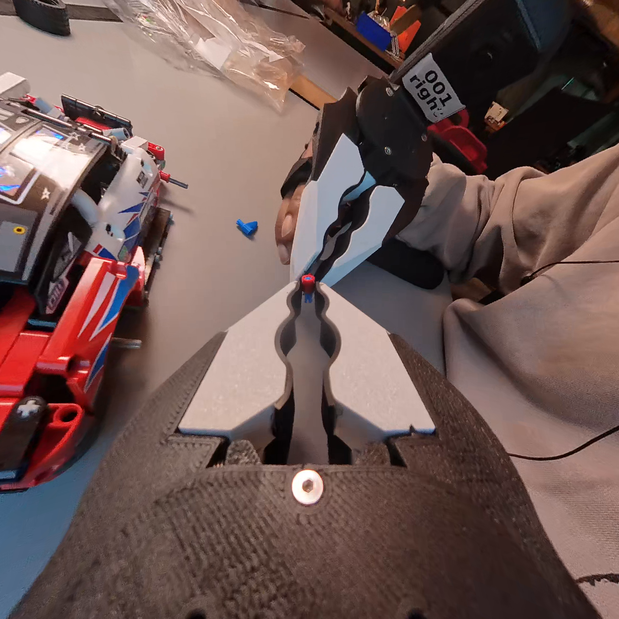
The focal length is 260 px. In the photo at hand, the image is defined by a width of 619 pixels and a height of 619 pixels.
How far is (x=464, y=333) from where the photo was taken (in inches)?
10.69

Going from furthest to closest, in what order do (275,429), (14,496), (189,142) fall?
(189,142) → (14,496) → (275,429)

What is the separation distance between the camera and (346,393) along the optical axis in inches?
2.90

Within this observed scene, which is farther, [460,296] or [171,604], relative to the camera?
[460,296]

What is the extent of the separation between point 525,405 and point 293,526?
0.22m

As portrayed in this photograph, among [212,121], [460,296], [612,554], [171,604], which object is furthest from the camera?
[460,296]

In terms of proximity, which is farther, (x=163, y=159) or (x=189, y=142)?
(x=189, y=142)

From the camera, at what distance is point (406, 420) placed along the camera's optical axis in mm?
67

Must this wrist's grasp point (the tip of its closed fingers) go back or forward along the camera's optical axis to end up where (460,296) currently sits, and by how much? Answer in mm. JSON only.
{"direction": "forward", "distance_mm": 220}

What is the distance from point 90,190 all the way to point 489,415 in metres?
0.31

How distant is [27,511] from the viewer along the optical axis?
10.0cm

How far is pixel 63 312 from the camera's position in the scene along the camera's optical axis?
0.328 ft

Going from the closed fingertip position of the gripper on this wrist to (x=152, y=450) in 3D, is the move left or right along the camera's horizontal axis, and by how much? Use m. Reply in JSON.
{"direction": "left", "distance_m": 0.036}

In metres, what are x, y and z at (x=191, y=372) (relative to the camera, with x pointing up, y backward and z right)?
(-0.019, -0.079, -0.036)

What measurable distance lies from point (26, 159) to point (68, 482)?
5.19 inches

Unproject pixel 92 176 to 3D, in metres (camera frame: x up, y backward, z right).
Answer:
(0.074, -0.145, -0.121)

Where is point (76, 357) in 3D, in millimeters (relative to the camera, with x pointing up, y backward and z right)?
(-18, -98, -88)

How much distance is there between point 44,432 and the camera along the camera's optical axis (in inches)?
3.38

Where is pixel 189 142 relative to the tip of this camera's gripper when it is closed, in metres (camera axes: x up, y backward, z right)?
(0.167, -0.129, -0.130)

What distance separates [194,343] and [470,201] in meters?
0.35

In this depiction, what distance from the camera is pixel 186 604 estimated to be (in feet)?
0.12

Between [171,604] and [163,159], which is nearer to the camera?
[171,604]

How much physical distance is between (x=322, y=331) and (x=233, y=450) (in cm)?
5.8

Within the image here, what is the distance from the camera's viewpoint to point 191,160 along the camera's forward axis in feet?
0.87

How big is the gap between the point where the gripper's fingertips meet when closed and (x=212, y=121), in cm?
31.1

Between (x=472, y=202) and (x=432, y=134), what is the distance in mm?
672

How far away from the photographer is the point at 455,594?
38 mm
